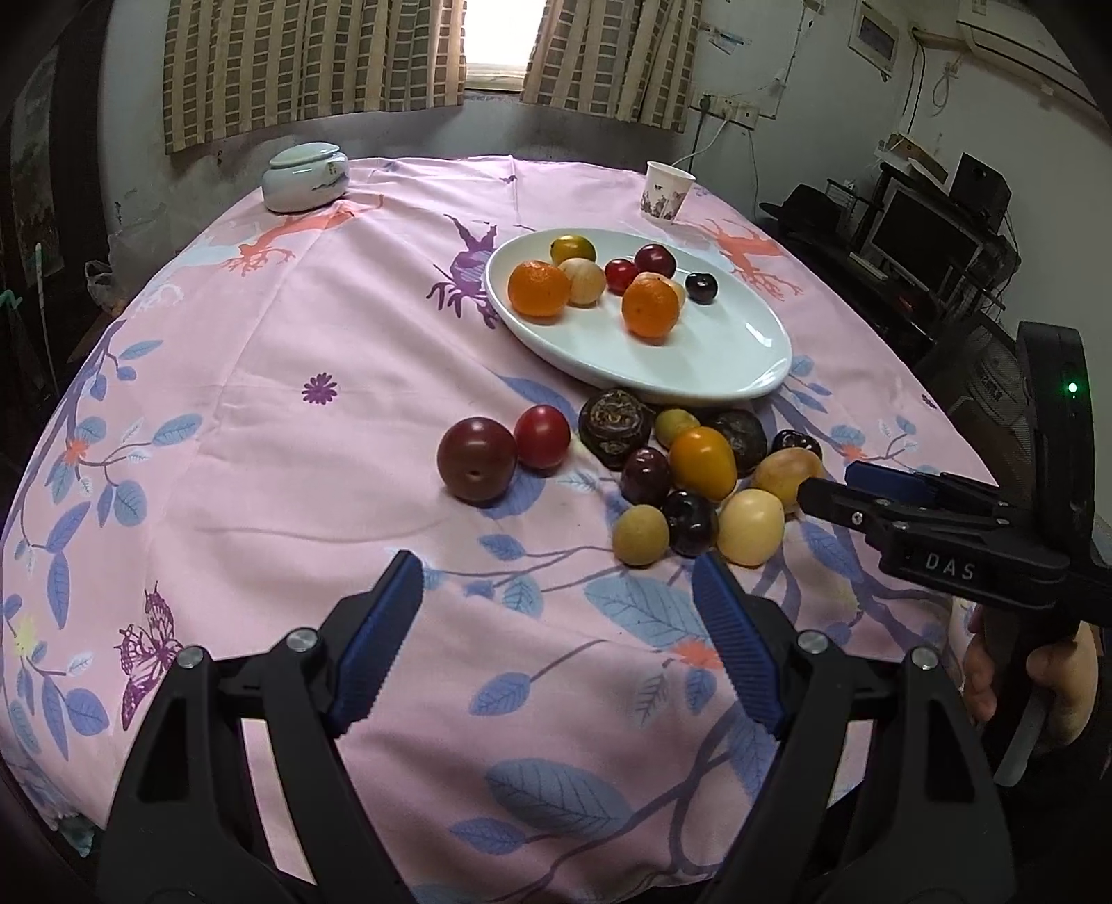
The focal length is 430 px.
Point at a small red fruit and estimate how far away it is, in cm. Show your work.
Position in the image: (542, 431)
Opposite edges: (536, 406), (550, 470)
Span in pixels = sqrt((550 - 536)**2 + (470 - 406)**2) = 66 px
True span ~ 3.4 cm
Distance = focal length * true span / span in pixels = 430 * 3.4 / 66 = 22.2 cm
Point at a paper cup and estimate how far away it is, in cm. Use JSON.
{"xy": [666, 183], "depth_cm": 49.8}
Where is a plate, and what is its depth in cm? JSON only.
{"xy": [728, 350], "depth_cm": 33.4}
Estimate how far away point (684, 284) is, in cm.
39.6
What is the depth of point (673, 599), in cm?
18.8
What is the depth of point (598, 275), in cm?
32.4
